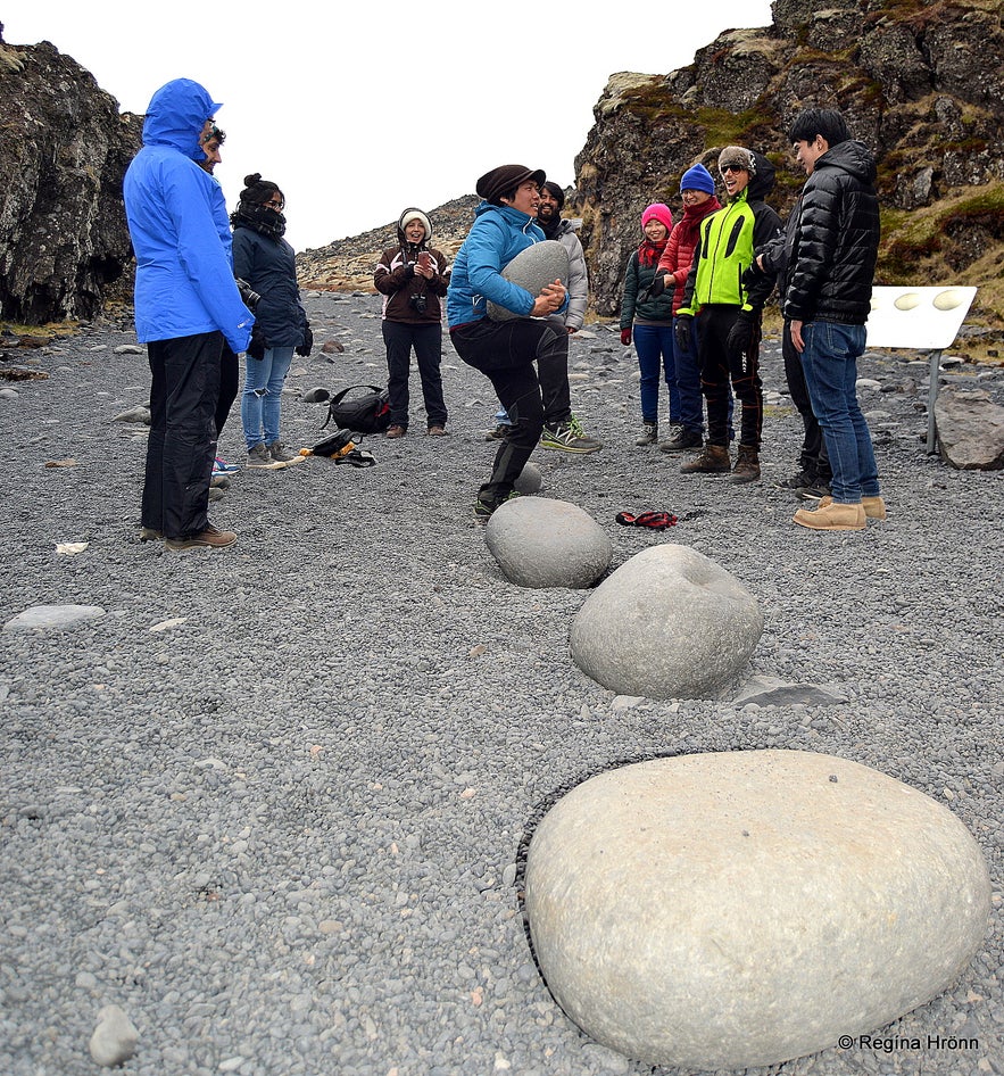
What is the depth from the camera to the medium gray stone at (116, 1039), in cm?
225.0
